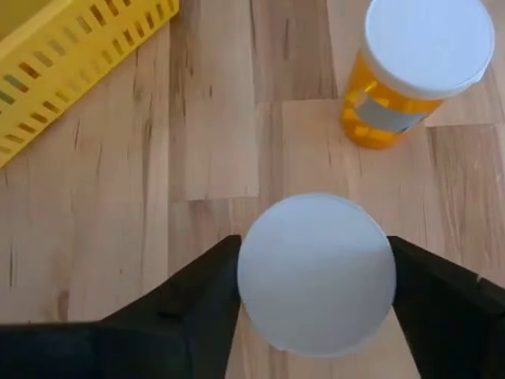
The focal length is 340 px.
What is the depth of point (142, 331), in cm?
4.6
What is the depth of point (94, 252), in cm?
15.7
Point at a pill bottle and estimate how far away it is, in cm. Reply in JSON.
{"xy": [428, 41], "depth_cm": 11.2}
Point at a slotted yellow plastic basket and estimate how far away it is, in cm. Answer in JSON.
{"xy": [17, 88], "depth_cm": 13.4}
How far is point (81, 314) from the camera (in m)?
0.151
